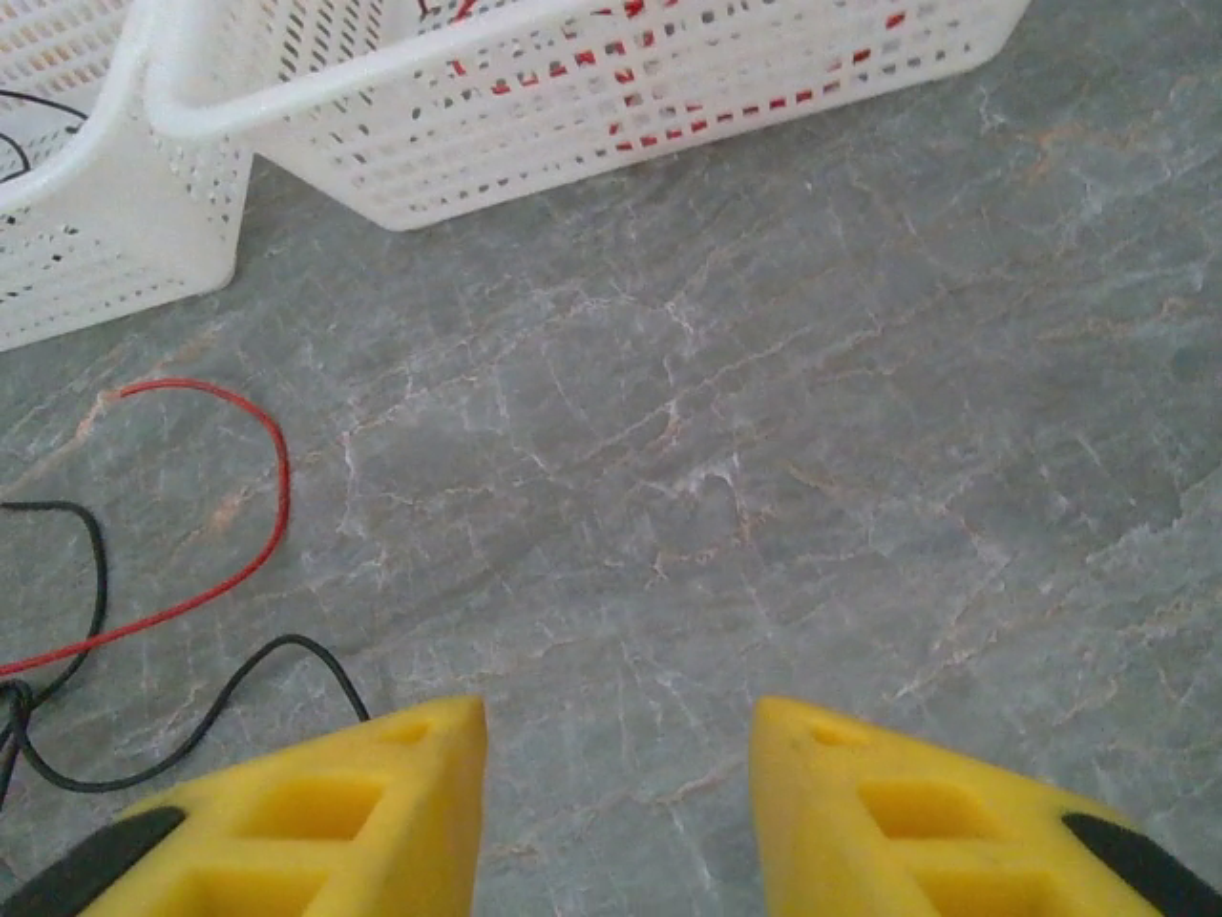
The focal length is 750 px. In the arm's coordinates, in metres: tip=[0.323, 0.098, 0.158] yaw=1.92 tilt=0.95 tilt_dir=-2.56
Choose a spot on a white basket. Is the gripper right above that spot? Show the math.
White basket: at (121, 220)
Where the gripper would land: (773, 782)
Error right in the picture ~ -0.234 m
Error up in the picture ~ 0.209 m
Picture right, in the arm's axes = (cos(yaw), sin(yaw)) = (cos(1.92), sin(1.92)) = (-0.342, 0.940)
Picture up, in the arm's axes = (-sin(yaw), cos(yaw)) = (-0.940, -0.342)
Move = error right * picture right + error up * picture up = -0.234 * (-0.342, 0.940) + 0.209 * (-0.940, -0.342) = (-0.116, -0.291) m
New position = tip + move = (0.323, 0.098) + (-0.116, -0.291) = (0.207, -0.193) m
Length of the move = sqrt((-0.116)**2 + (-0.291)**2) = 0.313 m
Lined up (within 0.02 m)? 0.313 >= 0.02, so no
